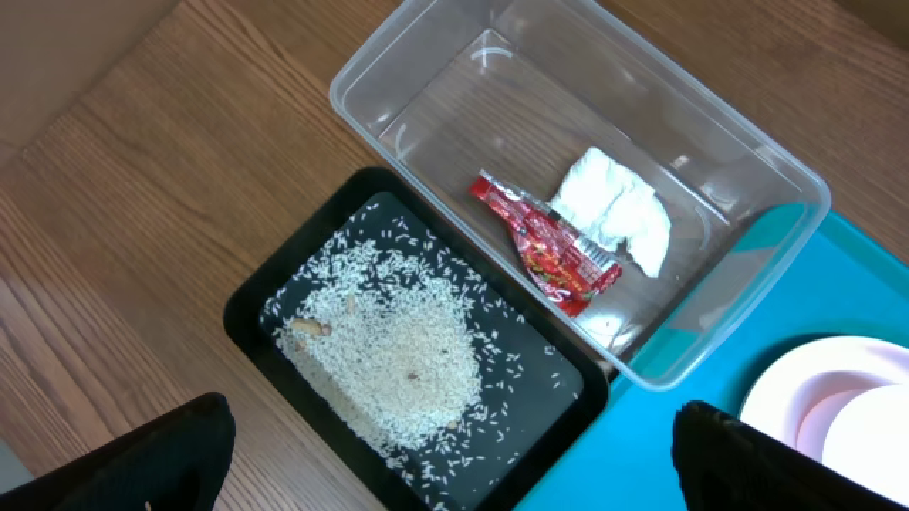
Tell me if the white napkin is wider than 30 mm. Write 1 for yes and 0 for no. -> 1
How long is the white napkin please? -> 98 mm
Of the black tray and the red wrapper, which has the smaller depth? -> The red wrapper
Depth reading at the white napkin? -> 372 mm
